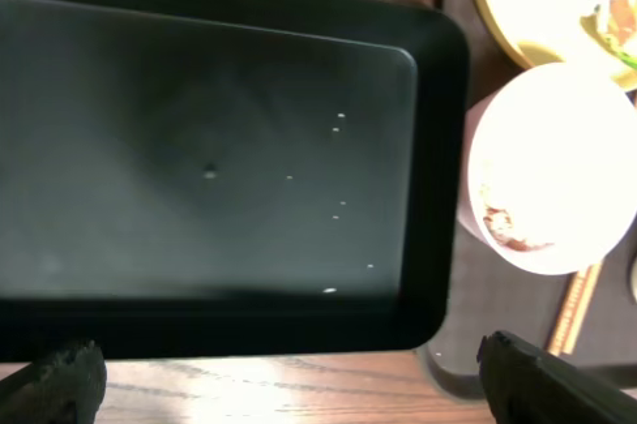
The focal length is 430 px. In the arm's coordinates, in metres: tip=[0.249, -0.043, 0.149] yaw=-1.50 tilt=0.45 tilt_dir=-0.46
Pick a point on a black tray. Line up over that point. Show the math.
Black tray: pixel (129, 171)
Where the gripper would land: (221, 246)
Gap right in the picture ≈ -0.050 m
Gap up in the picture ≈ 0.043 m
Picture right, in the arm's axes = (cos(yaw), sin(yaw)) = (cos(-1.50), sin(-1.50)) = (0.071, -0.997)
Picture up, in the arm's axes = (-sin(yaw), cos(yaw)) = (0.997, 0.071)
Move = gap right * picture right + gap up * picture up = -0.050 * (0.071, -0.997) + 0.043 * (0.997, 0.071) = (0.039, 0.053) m
Target = tip + move = (0.249, -0.043) + (0.039, 0.053) = (0.288, 0.010) m
Length of the move = sqrt(0.039^2 + 0.053^2) = 0.066 m
Lined up already (within 0.02 m)? 0.066 >= 0.02, so no
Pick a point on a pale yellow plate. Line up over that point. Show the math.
Pale yellow plate: pixel (524, 1)
Where the gripper would land: (221, 246)
Gap right in the picture ≈ 0.194 m
Gap up in the picture ≈ 0.155 m
Picture right, in the arm's axes = (cos(yaw), sin(yaw)) = (cos(-1.50), sin(-1.50)) = (0.071, -0.997)
Picture up, in the arm's axes = (-sin(yaw), cos(yaw)) = (0.997, 0.071)
Move = gap right * picture right + gap up * picture up = 0.194 * (0.071, -0.997) + 0.155 * (0.997, 0.071) = (0.168, -0.182) m
Target = tip + move = (0.249, -0.043) + (0.168, -0.182) = (0.417, -0.225) m
Length of the move = sqrt(0.168^2 + (-0.182)^2) = 0.248 m
Lined up already (within 0.02 m)? 0.248 >= 0.02, so no
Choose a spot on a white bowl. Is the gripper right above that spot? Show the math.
White bowl: pixel (555, 146)
Where the gripper would land: (221, 246)
Gap right in the picture ≈ 0.213 m
Gap up in the picture ≈ 0.061 m
Picture right, in the arm's axes = (cos(yaw), sin(yaw)) = (cos(-1.50), sin(-1.50)) = (0.071, -0.997)
Picture up, in the arm's axes = (-sin(yaw), cos(yaw)) = (0.997, 0.071)
Move = gap right * picture right + gap up * picture up = 0.213 * (0.071, -0.997) + 0.061 * (0.997, 0.071) = (0.076, -0.208) m
Target = tip + move = (0.249, -0.043) + (0.076, -0.208) = (0.325, -0.251) m
Length of the move = sqrt(0.076^2 + (-0.208)^2) = 0.221 m
Lined up (within 0.02 m)? 0.221 >= 0.02, so no
